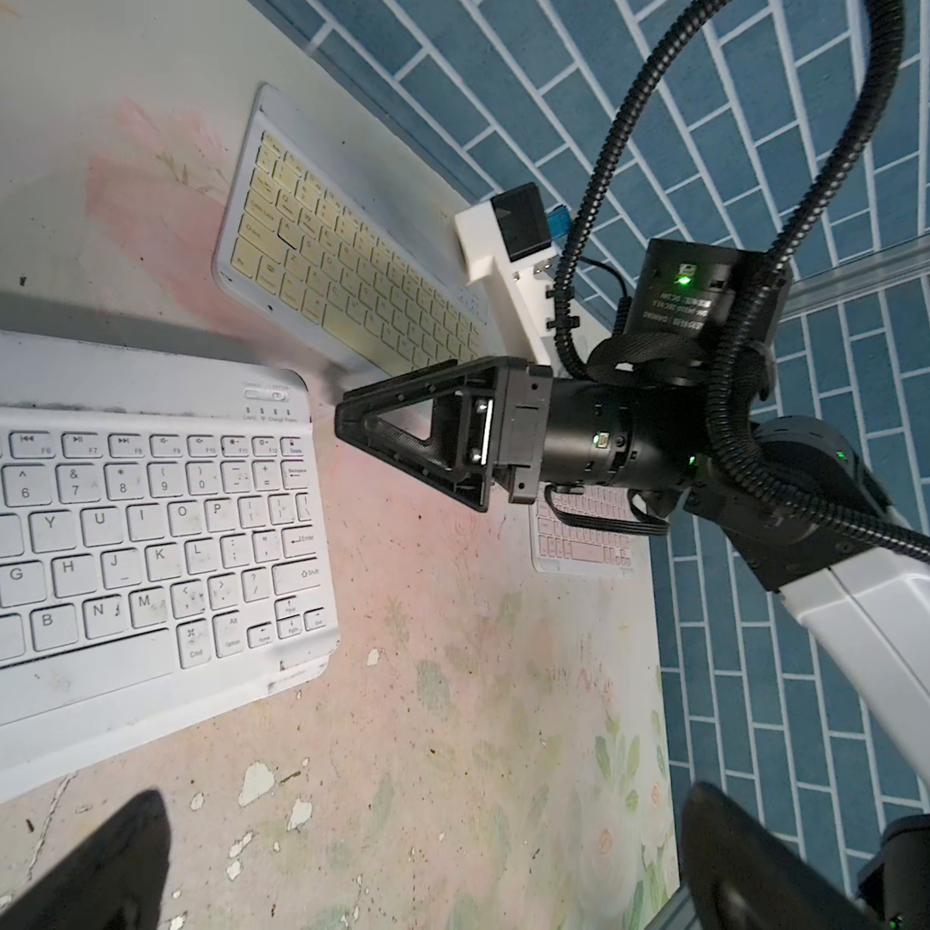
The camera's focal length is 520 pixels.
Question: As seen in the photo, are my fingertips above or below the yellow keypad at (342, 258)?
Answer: In the photo, the fingertips are below the yellow keypad at (342, 258).

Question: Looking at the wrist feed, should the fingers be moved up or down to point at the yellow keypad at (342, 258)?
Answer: Per the wrist feed, pointing the jaws at the yellow keypad at (342, 258) needs a move up.

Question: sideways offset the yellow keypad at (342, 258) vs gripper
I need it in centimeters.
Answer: To line the gripper up with the yellow keypad at (342, 258), it needs to move 5.9 cm left.

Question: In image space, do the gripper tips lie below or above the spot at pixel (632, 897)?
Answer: The gripper tips appear above the spot at pixel (632, 897) in the picture.

